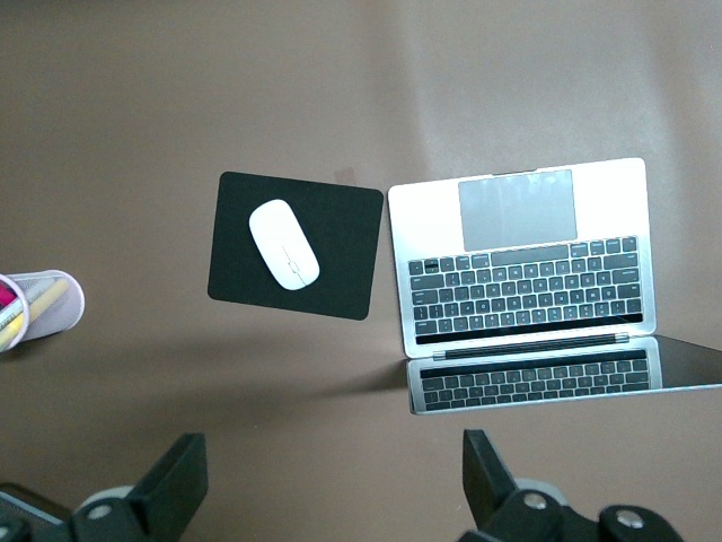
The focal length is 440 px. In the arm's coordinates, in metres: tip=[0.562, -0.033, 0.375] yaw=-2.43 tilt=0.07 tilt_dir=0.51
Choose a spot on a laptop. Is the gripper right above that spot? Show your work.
Laptop: at (519, 265)
Where the gripper would land: (379, 303)
Offset right in the image ~ 0.169 m
Offset up in the image ~ 0.043 m
Image right, in the arm's axes = (cos(yaw), sin(yaw)) = (cos(-2.43), sin(-2.43)) = (-0.757, -0.653)
Image up, in the arm's axes = (-sin(yaw), cos(yaw)) = (0.653, -0.757)
Move = offset right * image right + offset up * image up = 0.169 * (-0.757, -0.653) + 0.043 * (0.653, -0.757) = (-0.100, -0.143) m
Target = tip + move = (0.562, -0.033) + (-0.100, -0.143) = (0.462, -0.176) m
Length of the move = sqrt((-0.100)**2 + (-0.143)**2) = 0.174 m
Lined up (within 0.02 m)? 0.174 >= 0.02, so no
